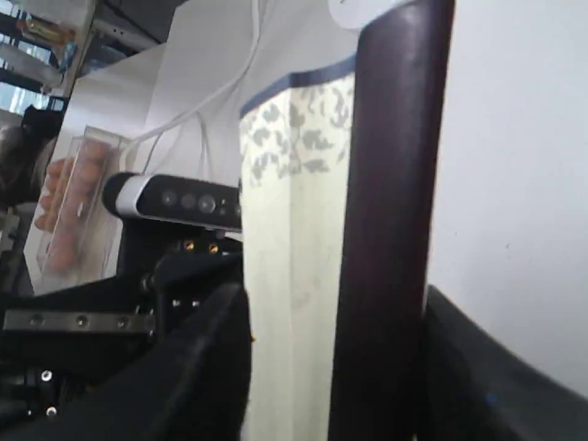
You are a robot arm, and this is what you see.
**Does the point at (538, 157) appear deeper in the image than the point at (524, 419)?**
yes

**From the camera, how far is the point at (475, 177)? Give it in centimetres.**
31.1

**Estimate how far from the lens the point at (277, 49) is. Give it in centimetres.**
59.4

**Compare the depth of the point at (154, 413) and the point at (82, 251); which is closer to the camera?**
point at (154, 413)

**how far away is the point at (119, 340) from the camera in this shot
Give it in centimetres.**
24.9

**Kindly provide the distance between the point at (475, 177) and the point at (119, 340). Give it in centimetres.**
20.3

